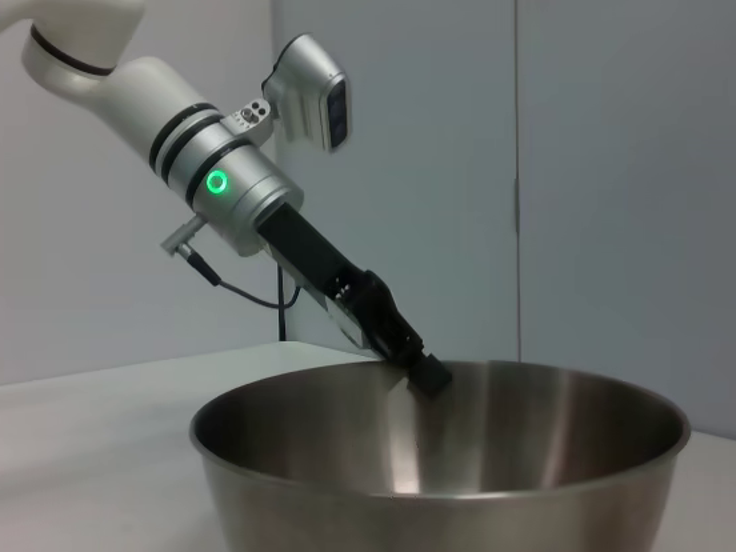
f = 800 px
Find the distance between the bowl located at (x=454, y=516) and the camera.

26.2 centimeters

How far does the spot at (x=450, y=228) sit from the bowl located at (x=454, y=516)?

55.4 centimeters

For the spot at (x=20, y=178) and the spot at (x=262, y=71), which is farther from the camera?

The spot at (x=262, y=71)

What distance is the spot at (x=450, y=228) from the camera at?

79.9 centimeters

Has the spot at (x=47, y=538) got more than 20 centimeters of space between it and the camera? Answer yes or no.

Yes

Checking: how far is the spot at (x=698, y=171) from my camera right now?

60.0 centimeters

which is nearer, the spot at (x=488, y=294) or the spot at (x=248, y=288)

The spot at (x=488, y=294)

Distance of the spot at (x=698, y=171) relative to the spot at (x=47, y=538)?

49.8 centimeters

